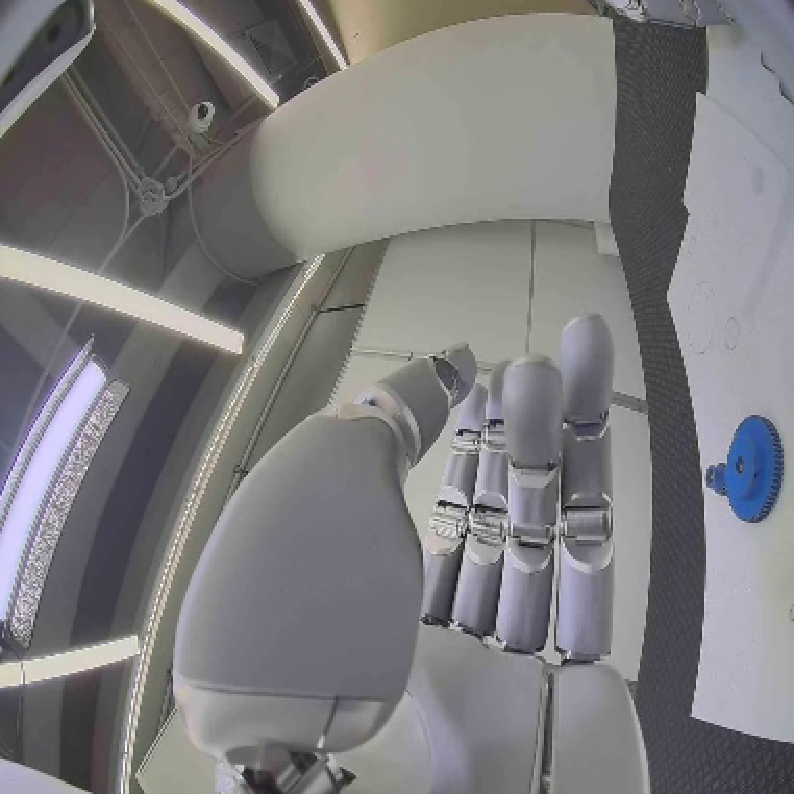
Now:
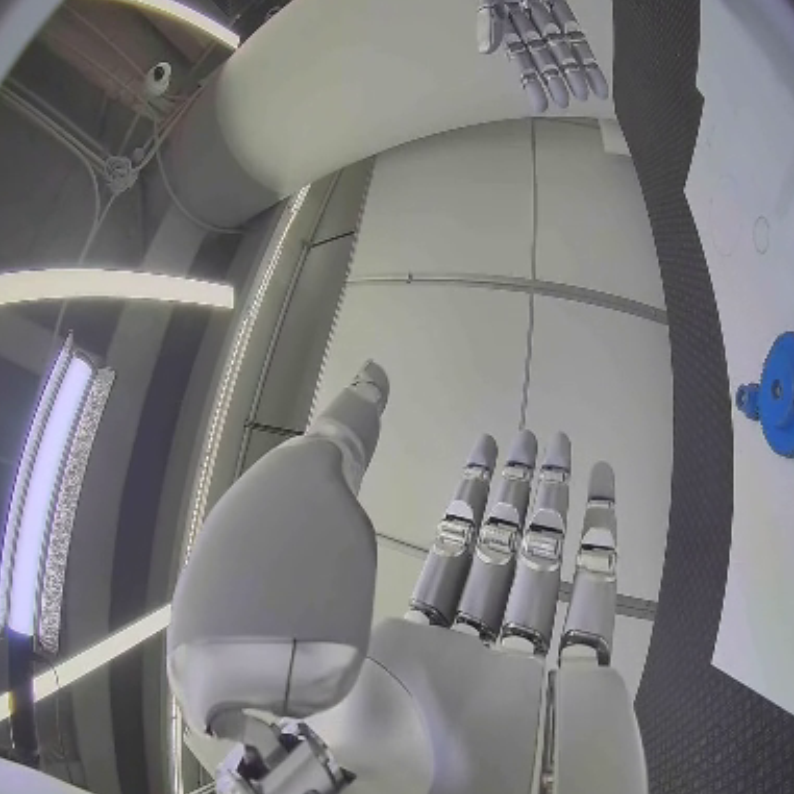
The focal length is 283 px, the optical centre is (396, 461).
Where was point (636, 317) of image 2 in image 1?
[619, 407]
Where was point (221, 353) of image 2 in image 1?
[223, 396]
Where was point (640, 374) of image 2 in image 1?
[624, 459]
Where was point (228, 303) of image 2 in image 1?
[236, 348]
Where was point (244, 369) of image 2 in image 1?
[242, 417]
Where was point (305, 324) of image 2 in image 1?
[306, 385]
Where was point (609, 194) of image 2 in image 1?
[600, 291]
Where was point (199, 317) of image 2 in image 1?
[205, 357]
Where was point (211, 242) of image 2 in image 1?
[227, 288]
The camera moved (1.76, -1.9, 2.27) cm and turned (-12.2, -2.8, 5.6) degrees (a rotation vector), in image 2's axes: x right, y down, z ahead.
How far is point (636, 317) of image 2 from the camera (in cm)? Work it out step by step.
In image 1: (619, 407)
Lens distortion: too large to triangulate
Estimated depth ≈ 76.9 cm
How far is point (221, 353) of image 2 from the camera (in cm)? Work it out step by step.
In image 1: (223, 396)
Lens distortion: too large to triangulate
Estimated depth ≈ 129.9 cm
